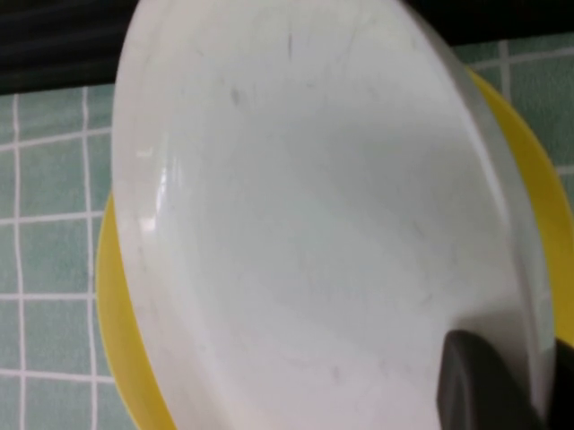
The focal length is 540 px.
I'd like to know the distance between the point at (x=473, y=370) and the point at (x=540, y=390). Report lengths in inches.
Somewhere around 0.7 inches.
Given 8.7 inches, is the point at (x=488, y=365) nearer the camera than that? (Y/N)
Y
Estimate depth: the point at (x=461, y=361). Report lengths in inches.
The camera is 3.9 inches from the point at (x=461, y=361).
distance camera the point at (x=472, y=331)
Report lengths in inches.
Its depth is about 4.5 inches.
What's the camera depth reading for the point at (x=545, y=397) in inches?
Estimated at 3.8 inches.
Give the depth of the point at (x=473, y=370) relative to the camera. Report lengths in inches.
It's roughly 3.7 inches from the lens.
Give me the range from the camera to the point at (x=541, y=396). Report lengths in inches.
The camera is 4.1 inches from the point at (x=541, y=396).
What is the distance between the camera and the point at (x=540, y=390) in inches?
4.0 inches from the camera.
